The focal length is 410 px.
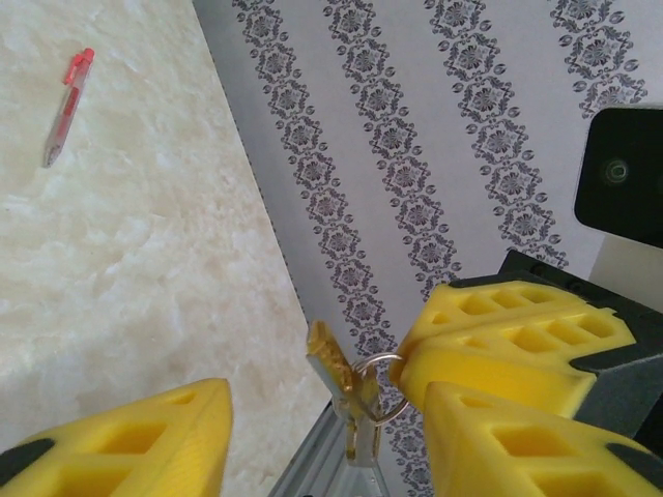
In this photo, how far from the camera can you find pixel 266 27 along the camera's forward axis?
630 mm

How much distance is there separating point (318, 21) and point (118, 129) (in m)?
0.361

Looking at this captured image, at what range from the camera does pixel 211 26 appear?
659mm

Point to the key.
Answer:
[332,360]

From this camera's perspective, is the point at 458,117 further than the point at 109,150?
Yes

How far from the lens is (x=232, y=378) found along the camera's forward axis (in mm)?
440

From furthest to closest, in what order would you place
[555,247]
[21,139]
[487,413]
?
[555,247] → [21,139] → [487,413]

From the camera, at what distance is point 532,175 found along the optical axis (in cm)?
54.5

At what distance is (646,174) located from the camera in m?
0.124

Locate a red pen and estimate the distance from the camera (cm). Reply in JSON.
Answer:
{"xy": [70, 100], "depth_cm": 35.1}

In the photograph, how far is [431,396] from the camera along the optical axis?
0.089m

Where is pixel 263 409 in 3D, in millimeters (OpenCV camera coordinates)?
(-70, 182, 470)

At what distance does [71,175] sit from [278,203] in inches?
14.32

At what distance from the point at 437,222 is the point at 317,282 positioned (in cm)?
21.5

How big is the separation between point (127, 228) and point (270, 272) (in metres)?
0.235

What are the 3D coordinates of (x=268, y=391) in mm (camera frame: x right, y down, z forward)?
(-67, 169, 491)

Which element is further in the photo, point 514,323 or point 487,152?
point 487,152

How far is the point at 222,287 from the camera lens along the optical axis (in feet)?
1.546

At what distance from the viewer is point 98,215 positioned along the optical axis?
34.8 cm
